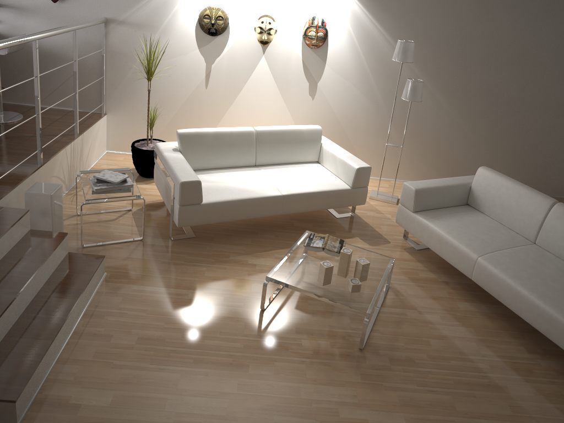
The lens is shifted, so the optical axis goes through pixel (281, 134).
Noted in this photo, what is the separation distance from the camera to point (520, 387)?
9.20 ft

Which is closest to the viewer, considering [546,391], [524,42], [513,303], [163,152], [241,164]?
[546,391]

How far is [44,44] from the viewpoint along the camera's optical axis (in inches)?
203

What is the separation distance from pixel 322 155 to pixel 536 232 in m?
1.98

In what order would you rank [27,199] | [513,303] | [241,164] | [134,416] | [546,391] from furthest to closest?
[241,164], [27,199], [513,303], [546,391], [134,416]

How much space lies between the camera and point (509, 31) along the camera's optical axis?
5161 millimetres

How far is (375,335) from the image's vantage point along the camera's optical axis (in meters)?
3.08

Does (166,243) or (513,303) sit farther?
(166,243)

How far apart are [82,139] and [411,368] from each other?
357 cm

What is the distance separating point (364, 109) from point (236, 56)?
60.7 inches

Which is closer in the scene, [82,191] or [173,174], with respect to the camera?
[173,174]

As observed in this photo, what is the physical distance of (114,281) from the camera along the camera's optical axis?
10.8 ft

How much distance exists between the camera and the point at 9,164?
383 centimetres

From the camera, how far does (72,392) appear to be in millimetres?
2431

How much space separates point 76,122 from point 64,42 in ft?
3.56

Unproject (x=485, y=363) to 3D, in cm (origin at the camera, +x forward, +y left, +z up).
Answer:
(296, -125, -141)

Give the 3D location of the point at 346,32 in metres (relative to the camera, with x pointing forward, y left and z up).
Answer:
(5.14, -0.69, 1.09)

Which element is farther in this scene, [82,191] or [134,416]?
[82,191]

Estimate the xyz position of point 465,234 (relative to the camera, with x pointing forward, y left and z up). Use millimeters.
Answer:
(3690, -1405, -770)

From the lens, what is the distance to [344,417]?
247 cm

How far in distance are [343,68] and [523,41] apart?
1.95 m

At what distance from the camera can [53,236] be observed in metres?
3.21

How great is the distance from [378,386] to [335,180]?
79.1 inches
